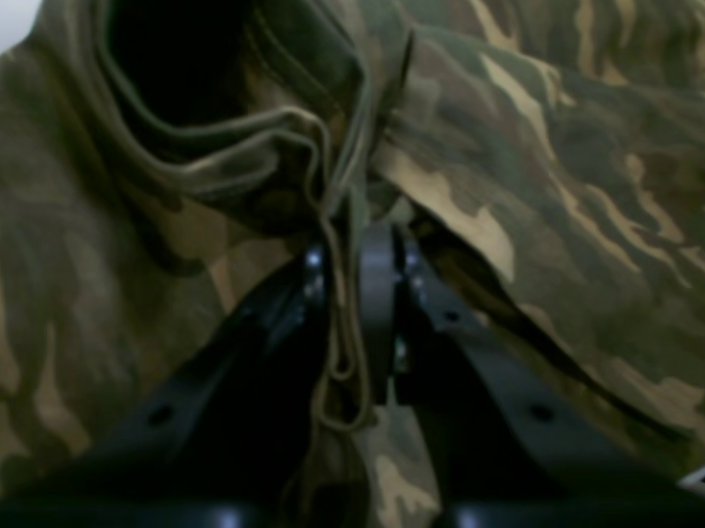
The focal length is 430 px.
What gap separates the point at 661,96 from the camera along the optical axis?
0.599 ft

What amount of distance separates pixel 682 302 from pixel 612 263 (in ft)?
0.144

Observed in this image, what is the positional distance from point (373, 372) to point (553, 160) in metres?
0.127

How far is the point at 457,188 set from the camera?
14.3 centimetres

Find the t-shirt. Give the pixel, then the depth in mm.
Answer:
(590, 183), 180 mm

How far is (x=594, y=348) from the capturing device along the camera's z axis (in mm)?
170

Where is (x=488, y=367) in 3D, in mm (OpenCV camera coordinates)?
(22, 17, 70)

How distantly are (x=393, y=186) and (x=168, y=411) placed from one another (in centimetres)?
9.9

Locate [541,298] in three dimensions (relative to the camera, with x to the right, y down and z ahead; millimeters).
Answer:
(70, 13, 156)

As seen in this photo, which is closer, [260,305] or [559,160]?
[260,305]

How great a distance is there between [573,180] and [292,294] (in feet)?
0.465

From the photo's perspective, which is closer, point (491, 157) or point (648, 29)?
point (491, 157)

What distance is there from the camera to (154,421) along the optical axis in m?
0.062

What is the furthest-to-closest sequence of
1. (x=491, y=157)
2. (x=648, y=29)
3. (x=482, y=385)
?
(x=648, y=29) > (x=491, y=157) > (x=482, y=385)

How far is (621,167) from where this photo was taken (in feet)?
0.594

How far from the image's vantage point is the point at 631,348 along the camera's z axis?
0.178 m

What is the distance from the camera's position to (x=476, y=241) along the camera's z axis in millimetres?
142

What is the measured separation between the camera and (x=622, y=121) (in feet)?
0.589
